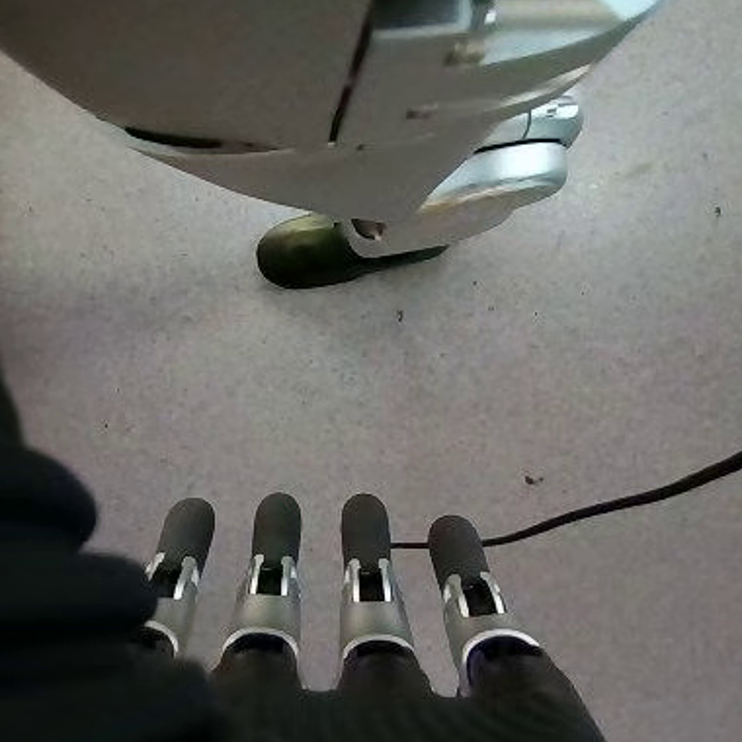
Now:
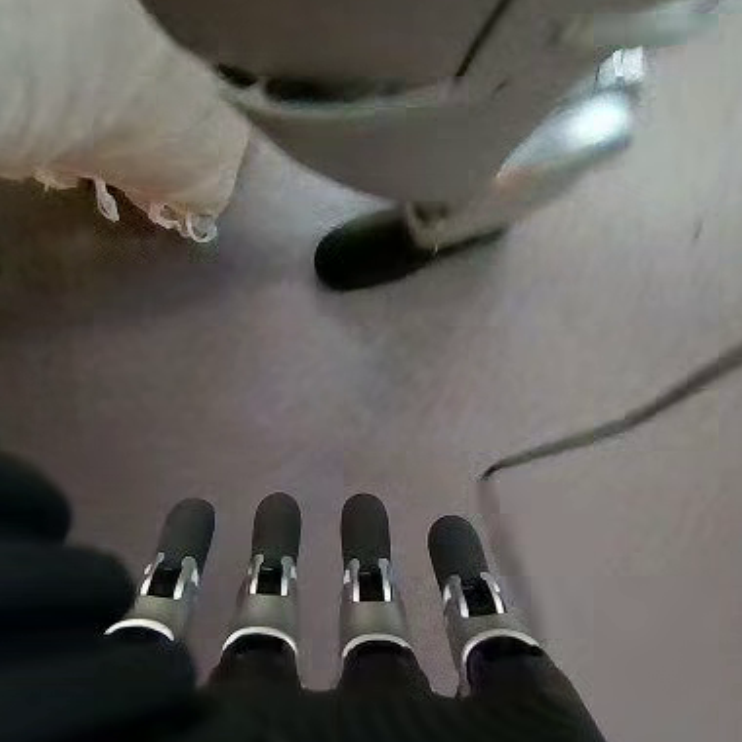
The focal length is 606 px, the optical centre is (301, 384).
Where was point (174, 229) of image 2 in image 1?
out of view
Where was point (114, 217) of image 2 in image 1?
out of view
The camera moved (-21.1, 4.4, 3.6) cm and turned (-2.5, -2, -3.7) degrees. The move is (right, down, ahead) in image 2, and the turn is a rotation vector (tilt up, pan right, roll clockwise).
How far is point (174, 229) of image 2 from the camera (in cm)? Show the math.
Match in image 1: out of view, so can't triangulate
Depth: about 56.0 cm
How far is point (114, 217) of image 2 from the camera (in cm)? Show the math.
Match in image 1: out of view, so can't triangulate
Depth: about 56.1 cm
